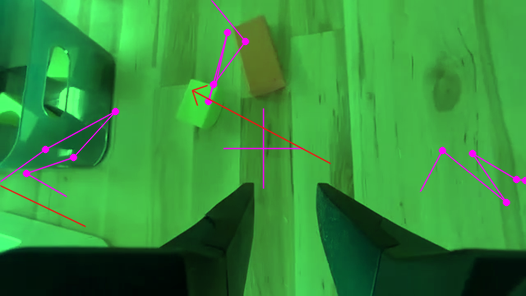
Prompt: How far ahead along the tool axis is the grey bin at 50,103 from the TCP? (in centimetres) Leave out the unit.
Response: 10.3

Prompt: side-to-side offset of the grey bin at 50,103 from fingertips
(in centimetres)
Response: left 17.4

